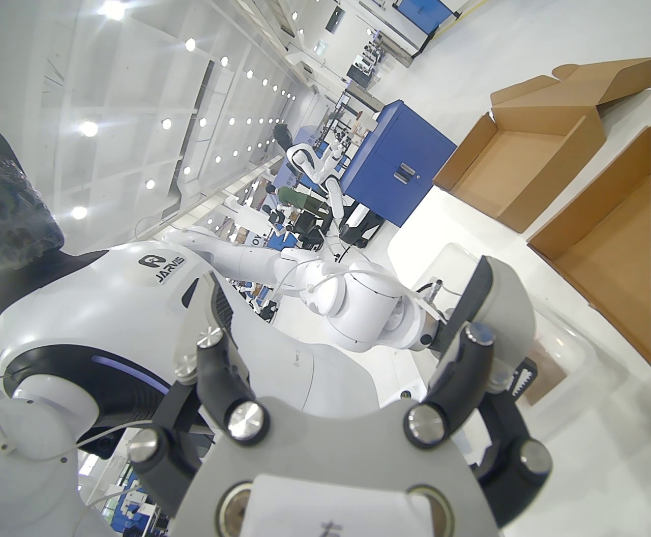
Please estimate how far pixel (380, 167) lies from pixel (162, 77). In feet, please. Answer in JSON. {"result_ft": 11.9}
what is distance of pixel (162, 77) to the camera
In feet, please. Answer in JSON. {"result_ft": 10.0}
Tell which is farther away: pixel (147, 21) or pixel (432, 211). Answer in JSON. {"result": "pixel (147, 21)"}
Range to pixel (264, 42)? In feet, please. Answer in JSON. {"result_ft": 14.8}
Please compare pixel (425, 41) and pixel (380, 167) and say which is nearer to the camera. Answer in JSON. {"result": "pixel (380, 167)"}
